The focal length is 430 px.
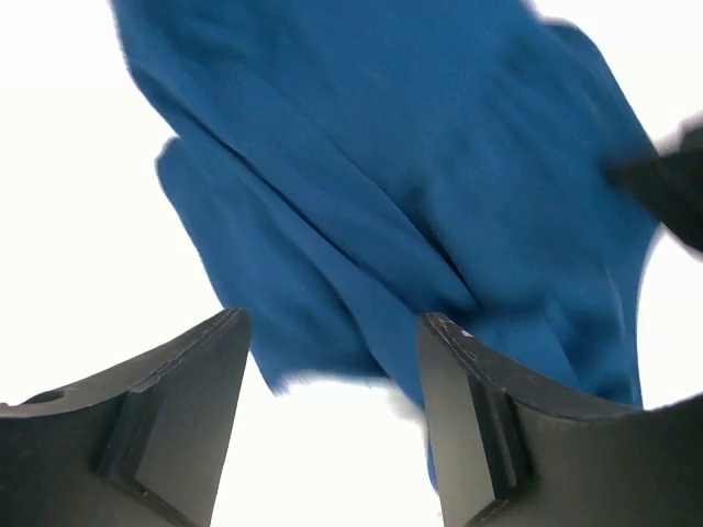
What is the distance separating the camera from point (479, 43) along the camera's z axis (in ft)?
0.74

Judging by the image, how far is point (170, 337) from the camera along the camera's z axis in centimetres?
26.1

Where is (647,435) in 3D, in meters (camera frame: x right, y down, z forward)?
(0.031, 0.017, 0.044)

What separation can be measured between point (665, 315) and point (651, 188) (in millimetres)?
135

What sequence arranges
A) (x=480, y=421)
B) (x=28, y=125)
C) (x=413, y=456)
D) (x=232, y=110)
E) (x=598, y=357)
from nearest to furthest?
(x=480, y=421)
(x=232, y=110)
(x=28, y=125)
(x=598, y=357)
(x=413, y=456)

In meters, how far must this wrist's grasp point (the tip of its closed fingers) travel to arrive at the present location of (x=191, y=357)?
0.06

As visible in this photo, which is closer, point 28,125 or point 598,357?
point 28,125

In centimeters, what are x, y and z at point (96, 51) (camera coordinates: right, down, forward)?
(-13.0, -11.4, 22.0)

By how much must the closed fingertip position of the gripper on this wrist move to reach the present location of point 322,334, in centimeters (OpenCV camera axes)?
(-0.8, 1.7, 8.1)

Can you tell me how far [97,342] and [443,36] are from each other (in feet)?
0.86

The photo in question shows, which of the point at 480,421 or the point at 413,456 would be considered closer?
the point at 480,421

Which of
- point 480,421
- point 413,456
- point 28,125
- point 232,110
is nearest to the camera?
point 480,421

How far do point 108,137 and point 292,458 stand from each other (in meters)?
0.23

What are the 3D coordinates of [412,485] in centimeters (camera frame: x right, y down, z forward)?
(4.8, 15.7, 31.1)

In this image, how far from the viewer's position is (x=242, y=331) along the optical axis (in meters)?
0.14

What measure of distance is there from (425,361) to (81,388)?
0.324ft

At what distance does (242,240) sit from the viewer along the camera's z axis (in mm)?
207

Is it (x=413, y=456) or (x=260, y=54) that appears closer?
(x=260, y=54)

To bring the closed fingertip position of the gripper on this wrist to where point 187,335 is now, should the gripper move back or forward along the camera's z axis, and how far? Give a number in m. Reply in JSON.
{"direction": "back", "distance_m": 0.038}

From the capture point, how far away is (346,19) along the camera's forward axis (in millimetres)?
215

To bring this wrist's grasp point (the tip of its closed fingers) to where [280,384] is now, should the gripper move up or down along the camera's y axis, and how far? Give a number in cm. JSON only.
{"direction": "down", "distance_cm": 4.5}

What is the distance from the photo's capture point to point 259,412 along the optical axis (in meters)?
0.28

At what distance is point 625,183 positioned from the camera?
0.23 metres

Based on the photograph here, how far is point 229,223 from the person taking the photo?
0.671 feet

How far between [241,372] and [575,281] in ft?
0.68

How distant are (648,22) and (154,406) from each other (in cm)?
32.9

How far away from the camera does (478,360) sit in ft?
0.32
